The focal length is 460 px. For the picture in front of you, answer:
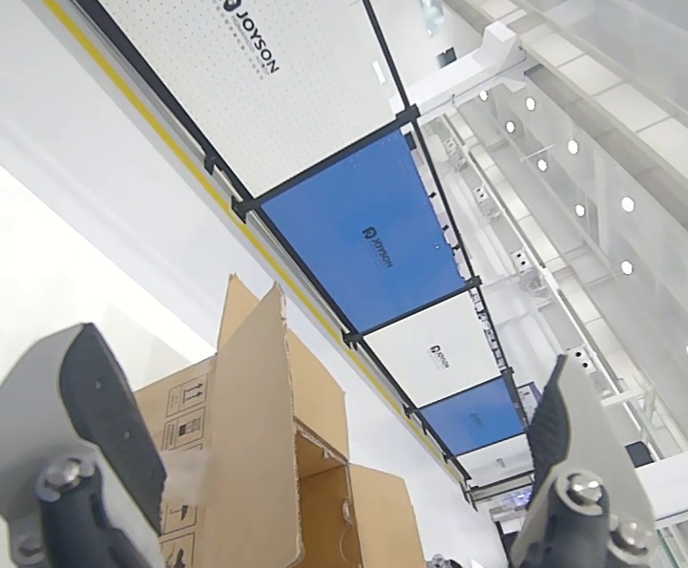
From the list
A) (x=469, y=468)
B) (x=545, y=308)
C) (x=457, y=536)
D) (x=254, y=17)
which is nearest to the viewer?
(x=254, y=17)

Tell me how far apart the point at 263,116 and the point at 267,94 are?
11.7 cm

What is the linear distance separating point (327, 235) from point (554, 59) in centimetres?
650.2

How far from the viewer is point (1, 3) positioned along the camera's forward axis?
5.291 ft

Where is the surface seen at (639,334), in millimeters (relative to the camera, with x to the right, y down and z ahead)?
(4890, 831, 7507)

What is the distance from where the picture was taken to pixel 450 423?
190.04 inches

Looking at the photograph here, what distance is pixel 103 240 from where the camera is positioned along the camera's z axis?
158.5 centimetres

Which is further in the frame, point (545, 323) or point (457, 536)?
point (545, 323)

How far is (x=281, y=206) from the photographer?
2.838 meters

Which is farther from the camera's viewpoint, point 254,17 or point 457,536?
point 457,536

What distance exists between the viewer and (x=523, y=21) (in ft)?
26.166

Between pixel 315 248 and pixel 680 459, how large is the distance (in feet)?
21.268

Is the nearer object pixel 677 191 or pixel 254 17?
pixel 254 17

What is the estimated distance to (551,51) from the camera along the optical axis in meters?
7.639

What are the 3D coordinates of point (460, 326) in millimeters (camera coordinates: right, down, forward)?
(971, 351, 3808)

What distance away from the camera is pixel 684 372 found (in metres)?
7.208

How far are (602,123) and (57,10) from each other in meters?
7.691

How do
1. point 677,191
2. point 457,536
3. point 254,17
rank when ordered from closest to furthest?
point 254,17, point 457,536, point 677,191

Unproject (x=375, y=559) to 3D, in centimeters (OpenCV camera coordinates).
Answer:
(4.3, 36.1, 55.8)

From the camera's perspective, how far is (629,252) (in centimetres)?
780.7

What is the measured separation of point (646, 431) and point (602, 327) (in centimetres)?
180.5

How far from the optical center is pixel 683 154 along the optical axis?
6290 mm

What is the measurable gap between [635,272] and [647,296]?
1.456 ft
